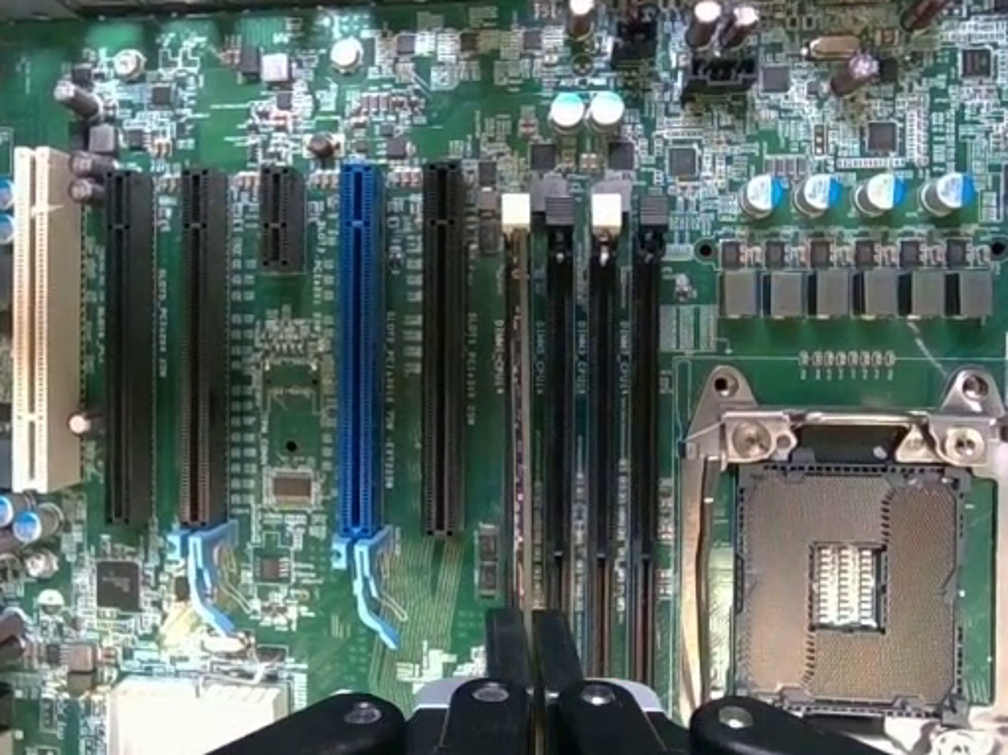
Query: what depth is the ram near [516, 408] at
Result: Maybe 18.9 cm.
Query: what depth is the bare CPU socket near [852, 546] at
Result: Maybe 18.3 cm.
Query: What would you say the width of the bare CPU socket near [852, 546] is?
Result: Roughly 4.8 cm.
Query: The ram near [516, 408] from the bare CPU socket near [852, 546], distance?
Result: Around 8.6 cm.
